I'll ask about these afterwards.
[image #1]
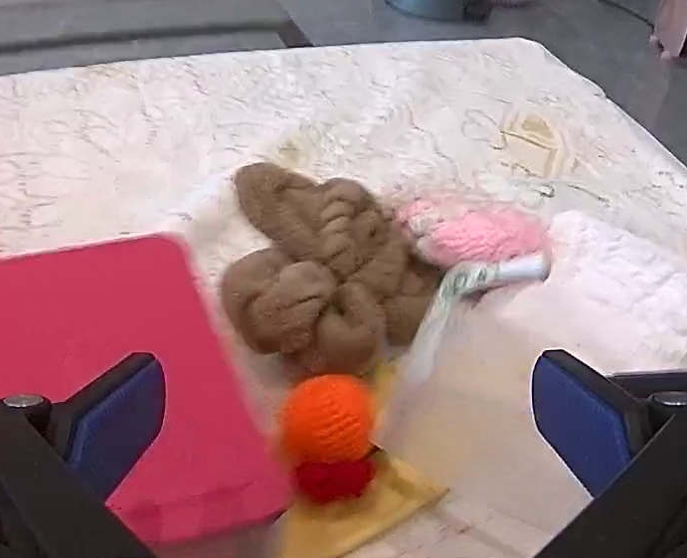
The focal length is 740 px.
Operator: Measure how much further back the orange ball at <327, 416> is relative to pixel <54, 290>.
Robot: 78 mm
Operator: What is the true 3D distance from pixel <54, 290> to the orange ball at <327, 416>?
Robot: 129 mm
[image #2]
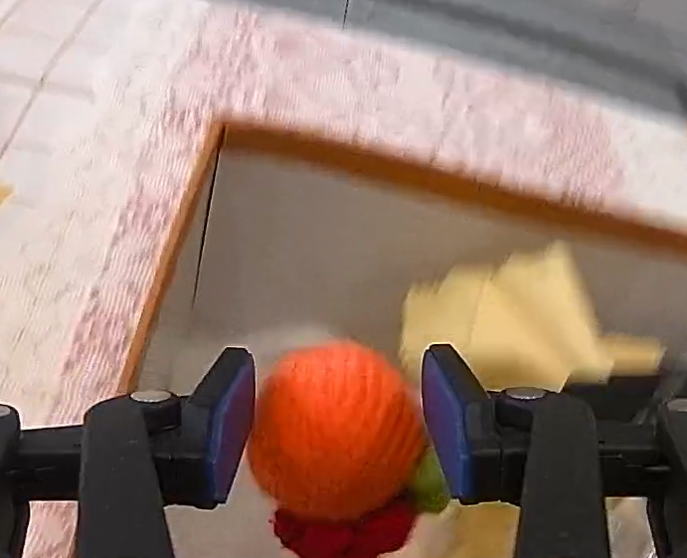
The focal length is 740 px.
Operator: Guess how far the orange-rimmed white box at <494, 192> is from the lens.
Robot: 251 mm
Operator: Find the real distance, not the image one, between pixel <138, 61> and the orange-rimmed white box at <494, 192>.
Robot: 273 mm
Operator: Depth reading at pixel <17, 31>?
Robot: 423 mm
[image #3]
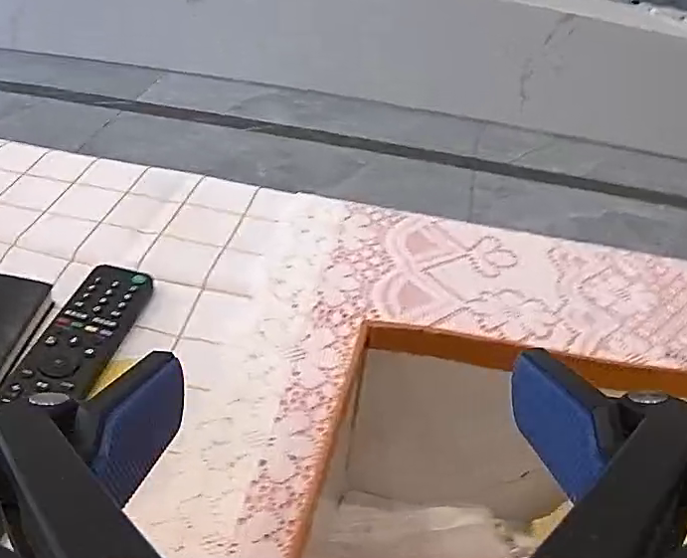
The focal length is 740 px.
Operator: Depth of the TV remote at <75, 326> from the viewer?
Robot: 434 mm
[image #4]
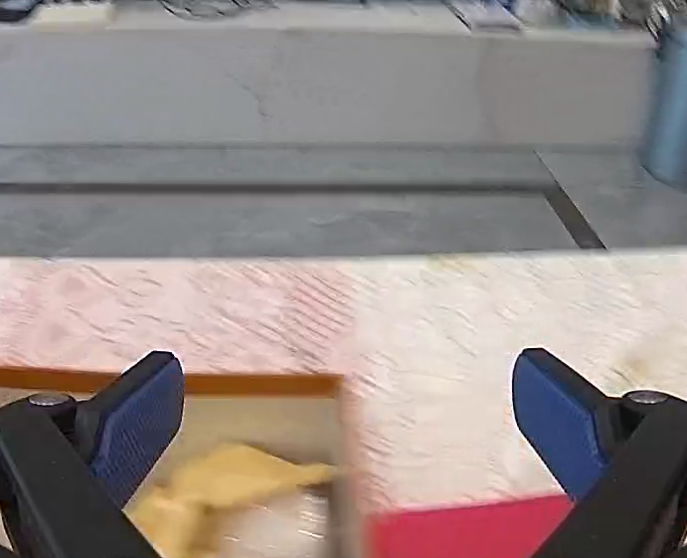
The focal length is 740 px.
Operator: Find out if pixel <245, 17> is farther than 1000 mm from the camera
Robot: yes
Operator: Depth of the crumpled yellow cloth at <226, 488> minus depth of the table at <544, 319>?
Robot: -257 mm
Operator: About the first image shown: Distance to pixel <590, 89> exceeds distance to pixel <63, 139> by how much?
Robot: 168 mm
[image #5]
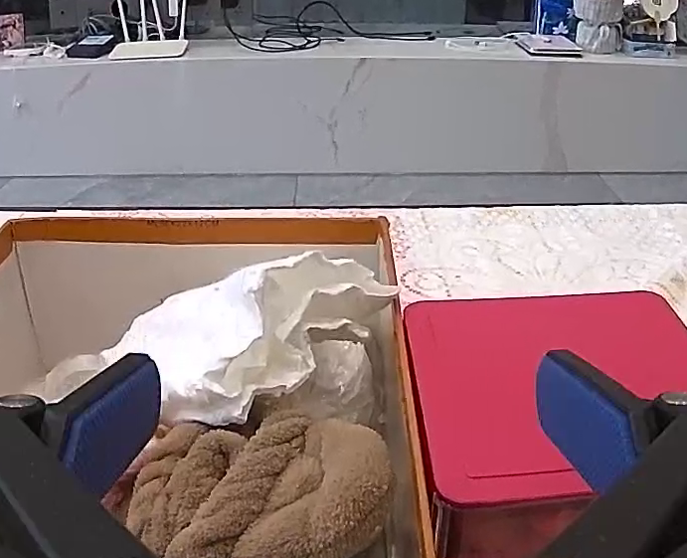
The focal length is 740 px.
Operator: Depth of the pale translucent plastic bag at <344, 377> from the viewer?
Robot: 292 mm
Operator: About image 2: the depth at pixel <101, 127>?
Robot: 386 mm
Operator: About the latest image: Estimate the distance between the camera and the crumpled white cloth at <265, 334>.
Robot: 267 mm
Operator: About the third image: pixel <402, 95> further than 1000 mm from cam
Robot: yes
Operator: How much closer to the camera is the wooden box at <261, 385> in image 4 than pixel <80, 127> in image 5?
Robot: 1411 mm
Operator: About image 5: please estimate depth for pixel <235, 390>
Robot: 263 mm
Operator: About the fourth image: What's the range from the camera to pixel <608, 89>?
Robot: 1770 mm
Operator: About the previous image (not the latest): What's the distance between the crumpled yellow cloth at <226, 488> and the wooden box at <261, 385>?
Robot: 54 mm
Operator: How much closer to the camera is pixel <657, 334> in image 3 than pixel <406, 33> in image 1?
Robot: 1168 mm
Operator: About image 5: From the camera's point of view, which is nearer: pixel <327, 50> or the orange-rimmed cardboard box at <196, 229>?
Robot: the orange-rimmed cardboard box at <196, 229>
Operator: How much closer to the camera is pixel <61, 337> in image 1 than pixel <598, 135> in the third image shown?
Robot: 1432 mm
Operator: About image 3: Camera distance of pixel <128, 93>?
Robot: 1655 mm
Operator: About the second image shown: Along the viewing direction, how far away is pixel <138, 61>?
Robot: 430 mm
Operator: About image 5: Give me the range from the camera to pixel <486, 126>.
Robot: 1788 mm
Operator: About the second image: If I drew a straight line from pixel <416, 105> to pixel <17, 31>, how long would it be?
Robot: 264 mm
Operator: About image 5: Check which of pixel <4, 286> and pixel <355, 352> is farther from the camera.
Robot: pixel <4, 286>
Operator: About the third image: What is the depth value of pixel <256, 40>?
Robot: 1680 mm
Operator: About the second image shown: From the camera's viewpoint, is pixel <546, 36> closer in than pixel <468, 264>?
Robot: no
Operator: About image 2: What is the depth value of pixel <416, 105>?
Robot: 471 mm
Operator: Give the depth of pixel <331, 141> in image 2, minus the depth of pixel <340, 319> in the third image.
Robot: -240 mm
